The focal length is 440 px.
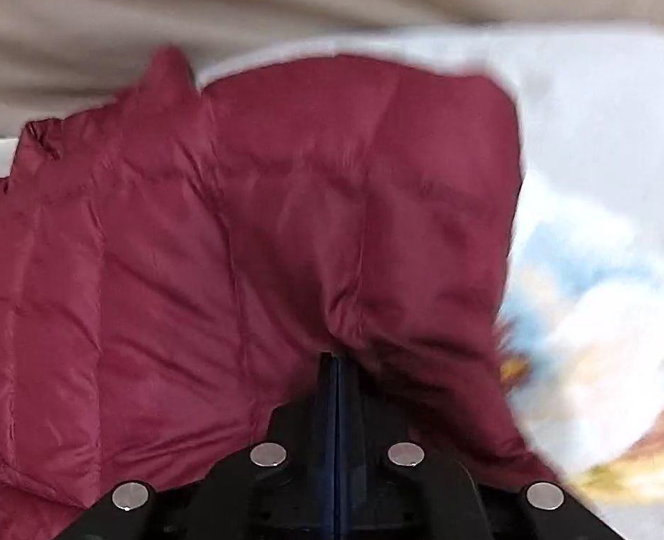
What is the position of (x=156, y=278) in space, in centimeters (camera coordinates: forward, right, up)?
(14.2, -6.0, -0.3)

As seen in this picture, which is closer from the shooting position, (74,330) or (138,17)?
(74,330)

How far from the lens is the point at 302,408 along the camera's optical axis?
0.323ft

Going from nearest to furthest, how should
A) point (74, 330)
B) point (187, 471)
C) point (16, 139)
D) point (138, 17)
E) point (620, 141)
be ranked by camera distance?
point (187, 471)
point (74, 330)
point (620, 141)
point (138, 17)
point (16, 139)

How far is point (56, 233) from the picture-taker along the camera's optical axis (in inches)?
6.53

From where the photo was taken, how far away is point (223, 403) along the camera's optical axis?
0.13 m

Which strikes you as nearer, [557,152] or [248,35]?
[557,152]

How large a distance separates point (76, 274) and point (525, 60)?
10.32 inches

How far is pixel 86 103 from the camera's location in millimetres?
307

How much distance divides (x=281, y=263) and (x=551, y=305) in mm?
99

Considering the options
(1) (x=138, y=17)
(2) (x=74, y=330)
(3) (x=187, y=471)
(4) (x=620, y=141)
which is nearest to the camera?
(3) (x=187, y=471)

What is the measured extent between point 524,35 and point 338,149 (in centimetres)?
19.6

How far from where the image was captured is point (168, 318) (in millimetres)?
136

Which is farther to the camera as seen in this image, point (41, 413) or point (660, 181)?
point (660, 181)

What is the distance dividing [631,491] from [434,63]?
237 mm

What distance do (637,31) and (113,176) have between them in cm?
34.3

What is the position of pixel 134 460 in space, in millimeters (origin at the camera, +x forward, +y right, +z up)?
(121, -62, -61)

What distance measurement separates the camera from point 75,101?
304mm

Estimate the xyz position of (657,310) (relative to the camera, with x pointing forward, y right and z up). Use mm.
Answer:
(140, 128, -17)

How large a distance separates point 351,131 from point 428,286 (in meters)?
0.06

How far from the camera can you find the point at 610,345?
0.14 meters

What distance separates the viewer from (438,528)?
5.9 cm

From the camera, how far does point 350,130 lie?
5.63 inches
